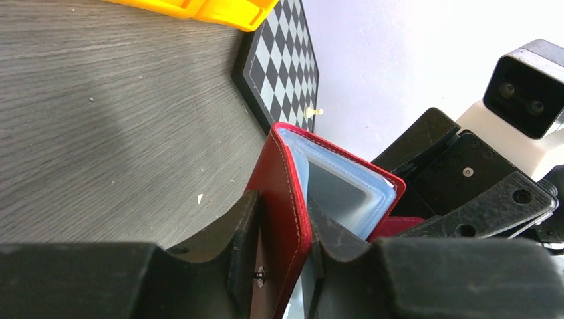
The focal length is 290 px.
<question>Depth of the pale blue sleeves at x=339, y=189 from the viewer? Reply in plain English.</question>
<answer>The pale blue sleeves at x=339, y=189 has a depth from the camera of 14.3 centimeters.</answer>
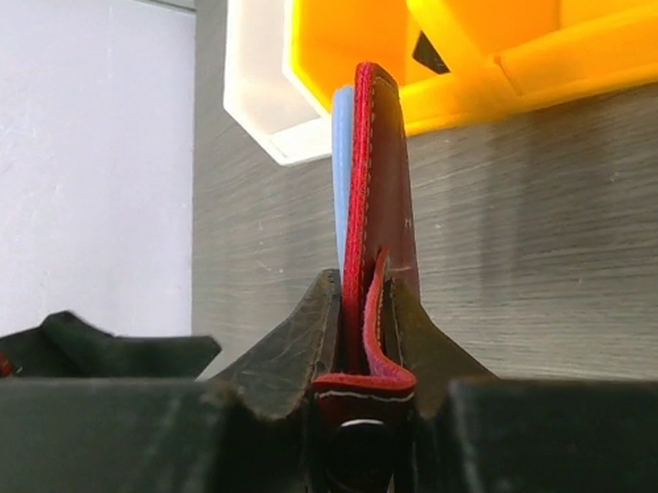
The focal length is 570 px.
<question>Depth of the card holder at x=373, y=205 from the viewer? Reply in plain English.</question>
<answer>The card holder at x=373, y=205 has a depth from the camera of 12.4 centimeters.</answer>
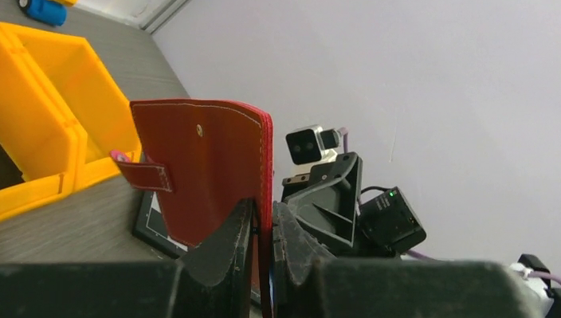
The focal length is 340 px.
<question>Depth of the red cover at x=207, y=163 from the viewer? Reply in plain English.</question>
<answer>The red cover at x=207, y=163 has a depth from the camera of 16.9 centimeters.</answer>
